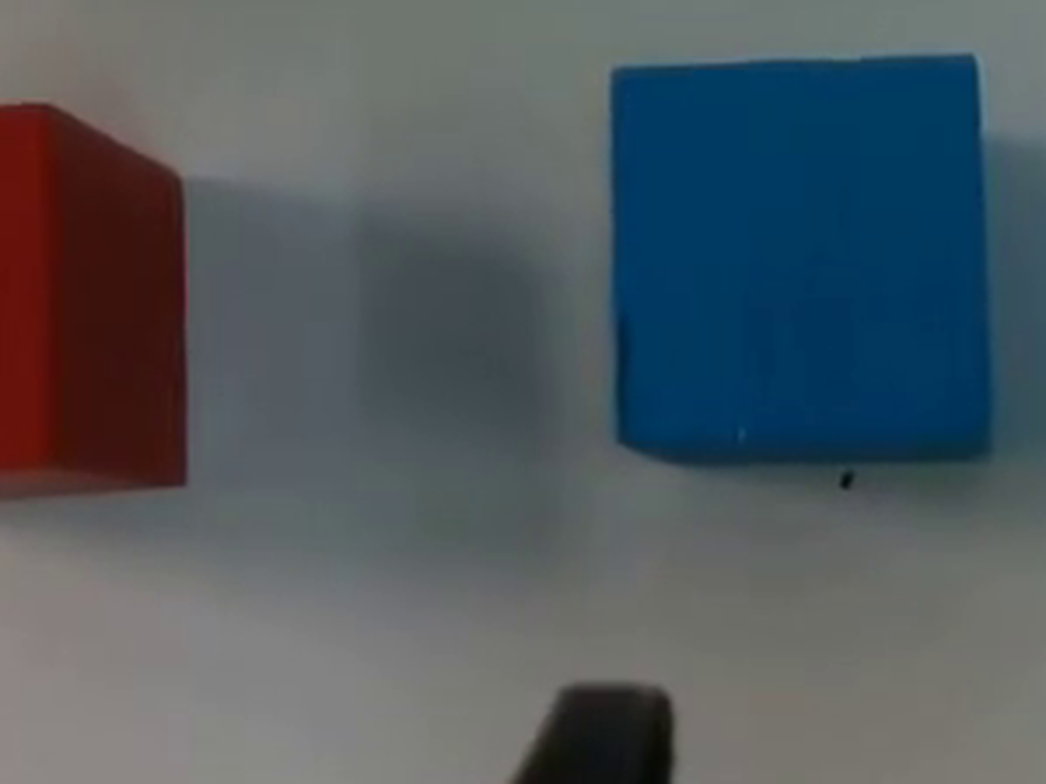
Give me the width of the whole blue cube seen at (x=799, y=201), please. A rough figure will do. 5 centimetres.
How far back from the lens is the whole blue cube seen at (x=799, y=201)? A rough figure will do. 28 centimetres.
